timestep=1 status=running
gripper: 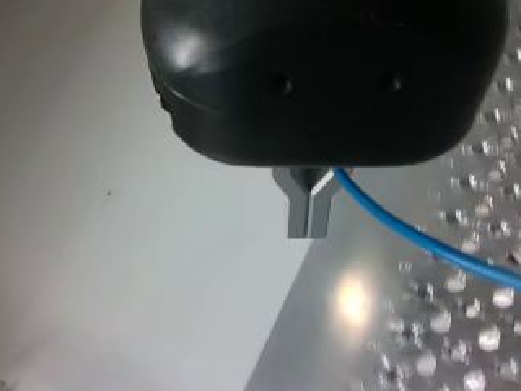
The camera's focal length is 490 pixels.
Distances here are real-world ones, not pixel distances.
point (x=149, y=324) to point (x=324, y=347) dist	91.0 cm
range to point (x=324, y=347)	22.9 cm
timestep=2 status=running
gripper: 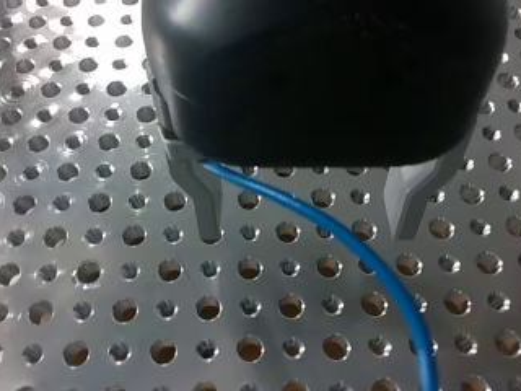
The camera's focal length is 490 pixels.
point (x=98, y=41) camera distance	23.2 cm
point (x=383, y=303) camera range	16.9 cm
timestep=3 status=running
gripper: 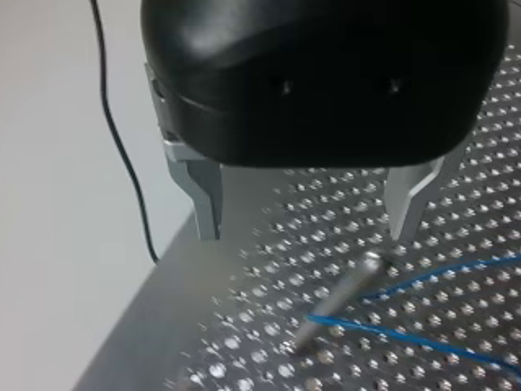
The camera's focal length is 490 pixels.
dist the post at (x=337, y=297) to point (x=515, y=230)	24.0 cm
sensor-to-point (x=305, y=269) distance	35.6 cm
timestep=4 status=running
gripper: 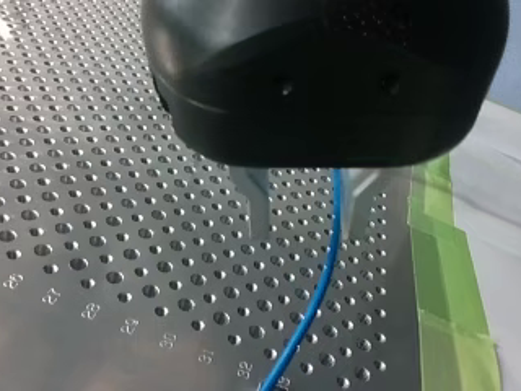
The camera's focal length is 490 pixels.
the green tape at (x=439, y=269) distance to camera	35.5 cm
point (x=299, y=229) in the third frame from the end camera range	18.2 cm
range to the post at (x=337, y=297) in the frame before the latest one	23.0 cm
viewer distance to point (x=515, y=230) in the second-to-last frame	39.9 cm
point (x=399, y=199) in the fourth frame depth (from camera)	42.0 cm
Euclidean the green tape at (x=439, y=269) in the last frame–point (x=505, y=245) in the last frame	10.1 cm
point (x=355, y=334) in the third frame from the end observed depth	16.3 cm
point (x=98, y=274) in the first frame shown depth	119.2 cm
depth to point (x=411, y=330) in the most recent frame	29.5 cm
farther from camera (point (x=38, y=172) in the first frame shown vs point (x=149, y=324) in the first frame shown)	point (x=38, y=172) in the first frame shown
